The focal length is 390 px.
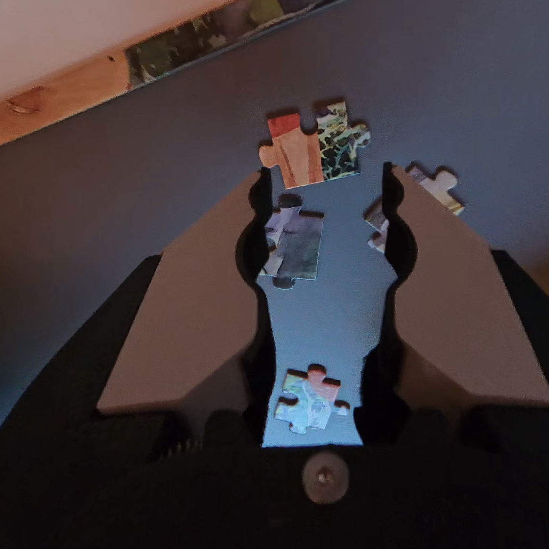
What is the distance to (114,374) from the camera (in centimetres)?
7.6

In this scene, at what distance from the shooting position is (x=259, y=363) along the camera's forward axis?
7.9cm

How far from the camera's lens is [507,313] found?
7.4 cm

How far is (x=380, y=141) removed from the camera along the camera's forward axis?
0.509 ft

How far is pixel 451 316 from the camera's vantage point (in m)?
0.075

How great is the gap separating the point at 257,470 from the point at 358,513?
14mm

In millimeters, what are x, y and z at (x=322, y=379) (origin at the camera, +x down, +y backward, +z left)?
(54, -227, -30)

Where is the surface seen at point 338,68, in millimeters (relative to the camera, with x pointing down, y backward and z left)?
(-84, -143, -27)

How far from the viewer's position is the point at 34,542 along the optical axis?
0.195 feet

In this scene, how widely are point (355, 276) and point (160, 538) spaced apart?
15.1 cm

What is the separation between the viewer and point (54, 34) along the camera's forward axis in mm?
155

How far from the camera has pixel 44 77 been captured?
0.541 feet

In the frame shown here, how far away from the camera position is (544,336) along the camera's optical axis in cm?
6.9

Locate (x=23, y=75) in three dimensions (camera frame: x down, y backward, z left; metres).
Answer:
(-0.084, -0.166, 0.100)
